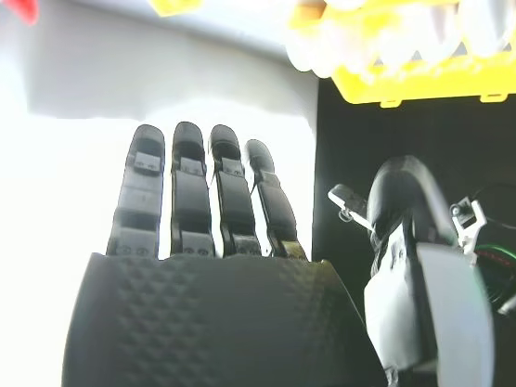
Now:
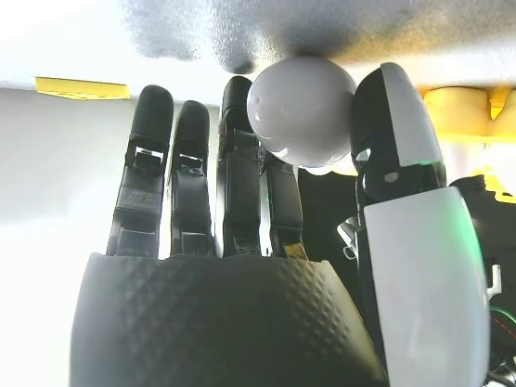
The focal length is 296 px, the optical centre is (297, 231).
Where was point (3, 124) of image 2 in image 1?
[100, 40]
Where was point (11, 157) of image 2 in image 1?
[103, 66]
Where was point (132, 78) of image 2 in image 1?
out of view
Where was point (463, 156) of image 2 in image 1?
[440, 20]
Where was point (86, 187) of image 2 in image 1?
[153, 99]
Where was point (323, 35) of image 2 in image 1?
out of view
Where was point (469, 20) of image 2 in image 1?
out of view
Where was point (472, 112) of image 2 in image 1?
out of view
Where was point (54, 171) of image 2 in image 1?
[132, 82]
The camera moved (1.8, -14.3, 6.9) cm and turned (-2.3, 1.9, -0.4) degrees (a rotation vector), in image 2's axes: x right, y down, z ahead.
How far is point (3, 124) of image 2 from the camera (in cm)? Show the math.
Match in image 1: (100, 40)
Lens distortion: too large to triangulate
Depth by eye ≈ 24.2 cm
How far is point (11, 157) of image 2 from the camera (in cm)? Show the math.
Match in image 1: (103, 66)
Lens distortion: too large to triangulate
Depth by eye ≈ 25.0 cm
